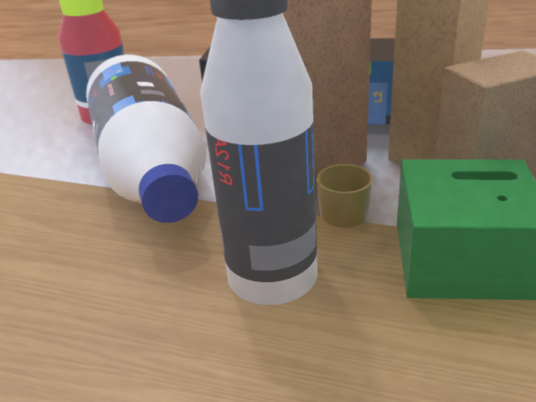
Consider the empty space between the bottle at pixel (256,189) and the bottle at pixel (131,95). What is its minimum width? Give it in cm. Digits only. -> 2.8
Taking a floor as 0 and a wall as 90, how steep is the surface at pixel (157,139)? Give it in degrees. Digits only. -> 31
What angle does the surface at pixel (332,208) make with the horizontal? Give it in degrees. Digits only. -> 86
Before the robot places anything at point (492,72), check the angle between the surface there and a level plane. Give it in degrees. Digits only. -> 0
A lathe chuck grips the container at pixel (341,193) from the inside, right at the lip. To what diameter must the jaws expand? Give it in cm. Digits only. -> 3.0
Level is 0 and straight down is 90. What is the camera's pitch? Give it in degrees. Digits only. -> 33
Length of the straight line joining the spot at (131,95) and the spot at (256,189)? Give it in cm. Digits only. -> 14.9
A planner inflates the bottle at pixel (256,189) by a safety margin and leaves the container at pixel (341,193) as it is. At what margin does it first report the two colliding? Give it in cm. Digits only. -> 2.7
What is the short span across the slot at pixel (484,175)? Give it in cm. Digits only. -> 0.8
